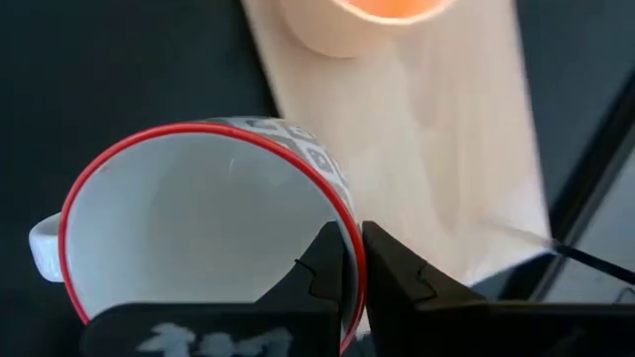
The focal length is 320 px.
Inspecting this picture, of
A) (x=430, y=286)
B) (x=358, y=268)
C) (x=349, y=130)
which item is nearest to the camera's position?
(x=430, y=286)

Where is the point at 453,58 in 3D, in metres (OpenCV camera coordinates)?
(0.102, -0.090, 0.241)

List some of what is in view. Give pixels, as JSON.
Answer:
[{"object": "handle", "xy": [43, 239]}]

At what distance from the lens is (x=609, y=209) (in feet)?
1.117

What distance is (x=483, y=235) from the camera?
0.266m

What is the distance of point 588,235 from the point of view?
1.108ft

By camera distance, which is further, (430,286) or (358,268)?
(358,268)

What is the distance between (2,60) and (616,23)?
0.545 meters

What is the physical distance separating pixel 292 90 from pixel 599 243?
0.371 metres

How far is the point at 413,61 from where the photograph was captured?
234mm

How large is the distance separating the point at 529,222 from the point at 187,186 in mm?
281

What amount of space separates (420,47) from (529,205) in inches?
6.48

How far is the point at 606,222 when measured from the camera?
34.3cm

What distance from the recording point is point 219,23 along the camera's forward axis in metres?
0.239

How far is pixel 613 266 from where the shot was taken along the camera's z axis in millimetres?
244

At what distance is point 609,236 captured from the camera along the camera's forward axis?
1.140 feet

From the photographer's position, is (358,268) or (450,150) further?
(450,150)

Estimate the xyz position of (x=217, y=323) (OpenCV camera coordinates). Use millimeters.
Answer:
(-11, 16, 35)
